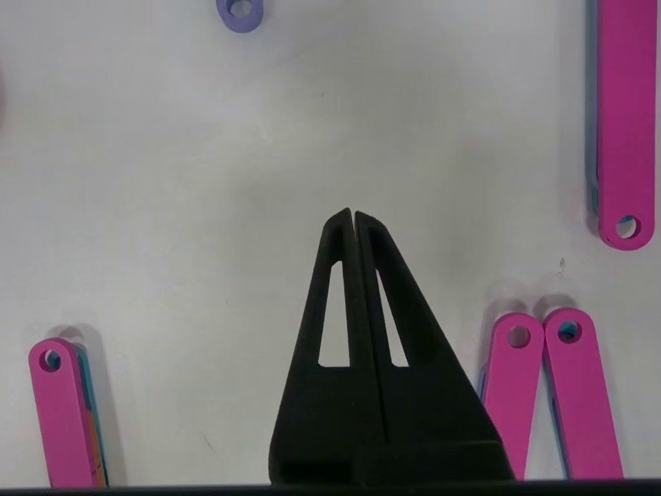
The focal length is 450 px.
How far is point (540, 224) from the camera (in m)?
0.18
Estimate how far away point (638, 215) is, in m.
0.17
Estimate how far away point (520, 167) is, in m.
0.18
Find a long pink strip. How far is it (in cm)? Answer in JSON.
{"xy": [617, 102], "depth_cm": 16.8}
